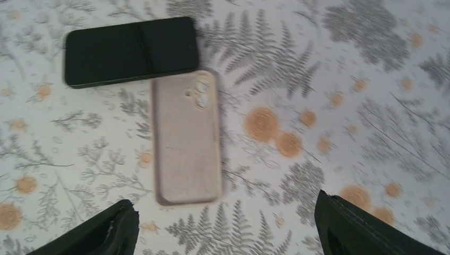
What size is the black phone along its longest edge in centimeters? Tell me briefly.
Probably 14.6 cm.
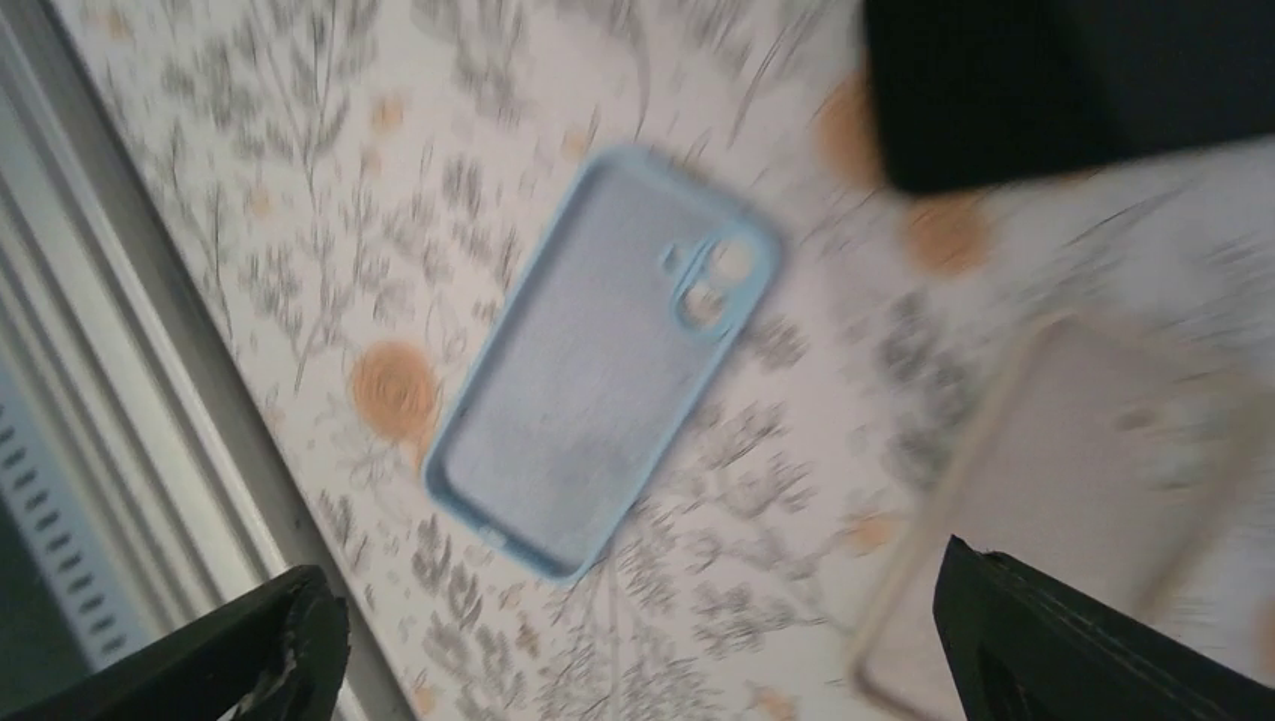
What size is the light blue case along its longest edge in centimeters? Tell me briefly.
Probably 16.1 cm.
